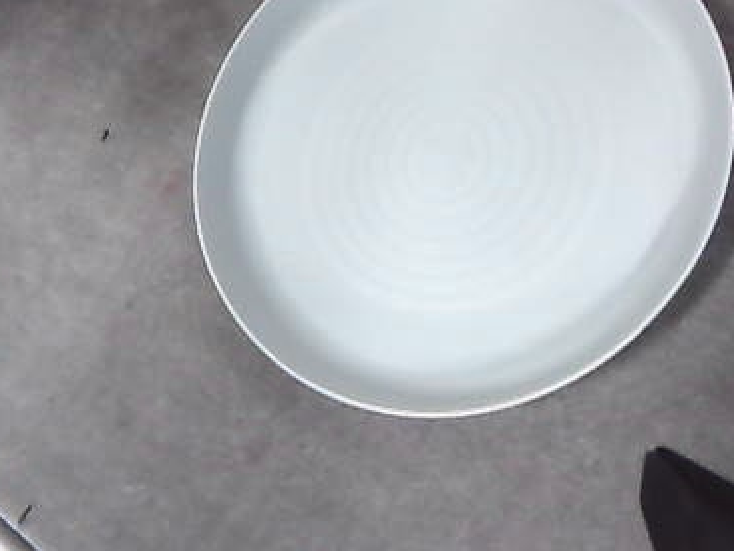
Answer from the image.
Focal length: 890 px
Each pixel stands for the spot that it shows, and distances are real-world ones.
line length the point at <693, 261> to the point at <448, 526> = 113mm.
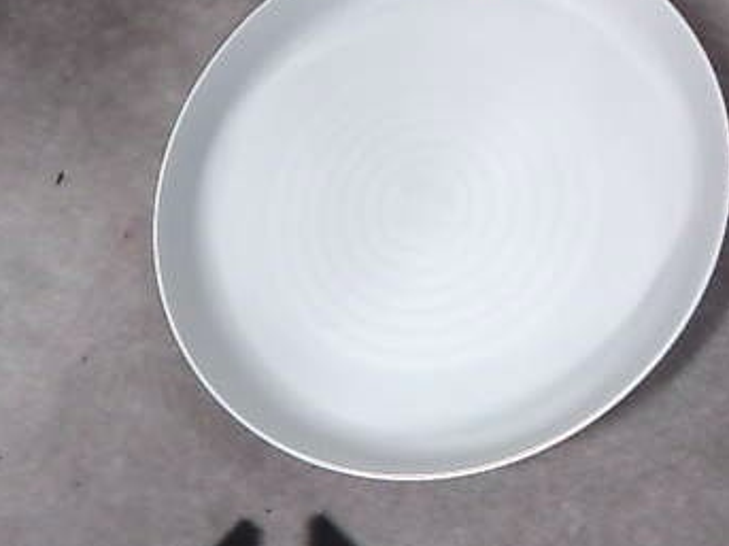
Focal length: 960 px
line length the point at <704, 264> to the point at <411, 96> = 113mm.
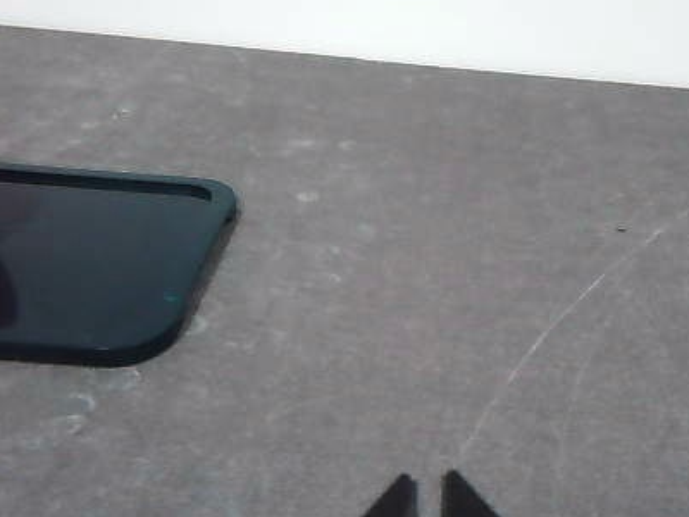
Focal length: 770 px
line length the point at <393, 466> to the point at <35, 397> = 140mm.
